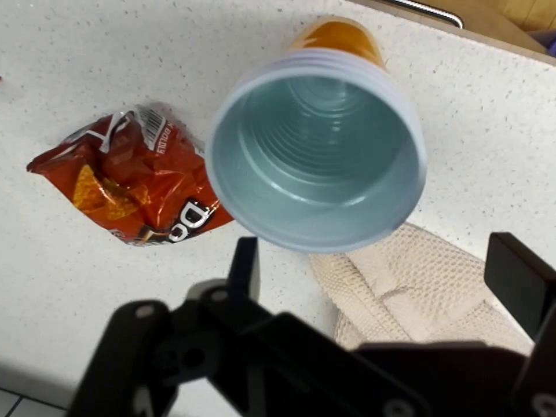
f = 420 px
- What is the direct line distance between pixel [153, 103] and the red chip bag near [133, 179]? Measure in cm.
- That's roughly 7.4cm.
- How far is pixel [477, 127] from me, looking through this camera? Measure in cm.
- 29.1cm or so.
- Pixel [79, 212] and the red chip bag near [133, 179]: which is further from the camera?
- Looks like pixel [79, 212].
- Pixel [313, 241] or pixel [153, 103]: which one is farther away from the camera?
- Pixel [153, 103], by depth.
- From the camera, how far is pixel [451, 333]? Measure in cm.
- Looks like 36.0cm.
